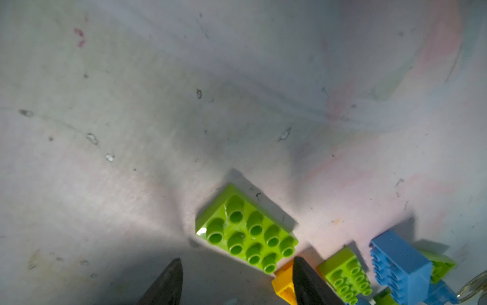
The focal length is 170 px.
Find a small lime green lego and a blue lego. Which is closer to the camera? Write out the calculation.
Small lime green lego: pixel (234, 225), depth ~ 9.3 cm
Blue lego: pixel (403, 268), depth ~ 12.8 cm
Depths: 9.3 < 12.8
Answer: small lime green lego
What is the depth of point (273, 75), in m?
0.075
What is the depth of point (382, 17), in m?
0.075
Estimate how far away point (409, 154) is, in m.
0.116
